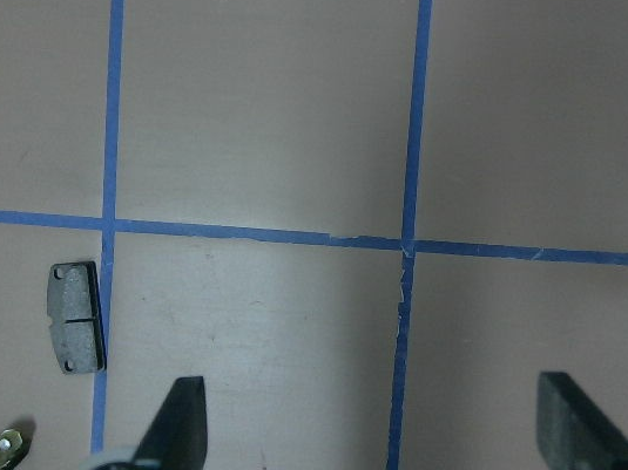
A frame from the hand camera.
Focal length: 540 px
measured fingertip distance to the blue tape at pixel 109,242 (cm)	33.4
